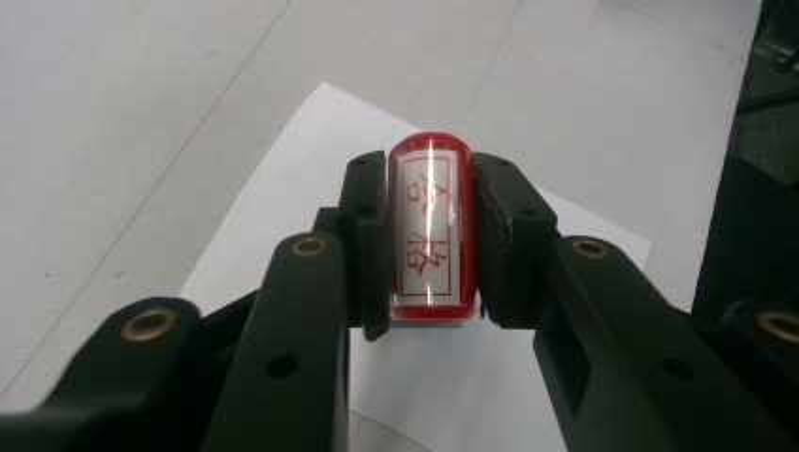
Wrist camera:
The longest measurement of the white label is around 3.8 centimeters.
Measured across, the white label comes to 1.5 centimeters.
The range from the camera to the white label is 10.1 centimeters.
